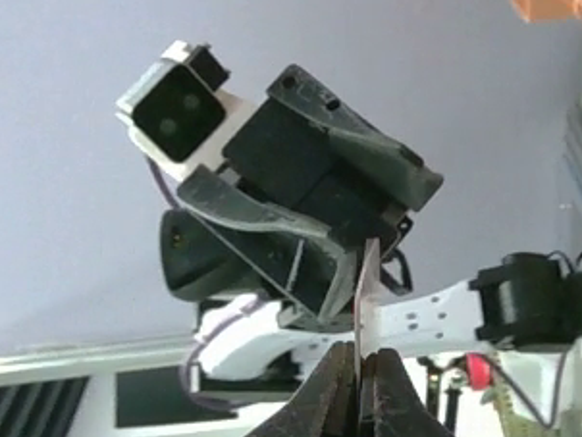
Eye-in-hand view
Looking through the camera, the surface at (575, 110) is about 86.1 cm away.
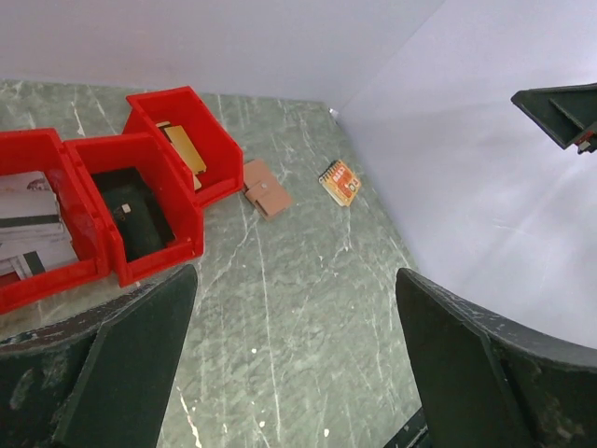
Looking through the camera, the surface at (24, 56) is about 49.0 cm away.
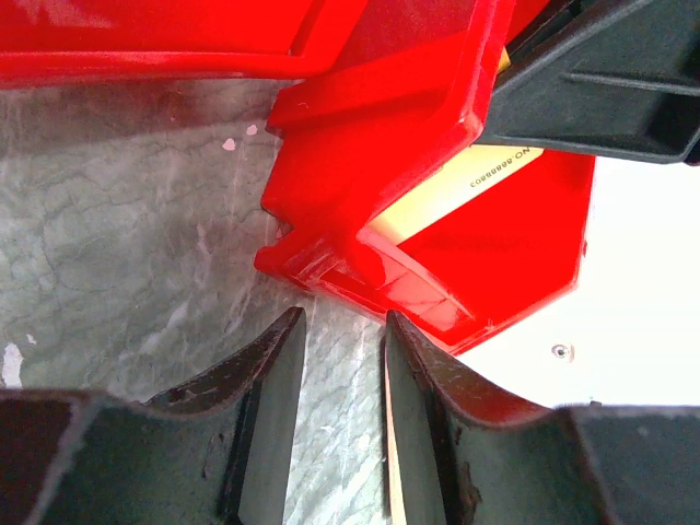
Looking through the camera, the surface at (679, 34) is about 13.2 cm away.
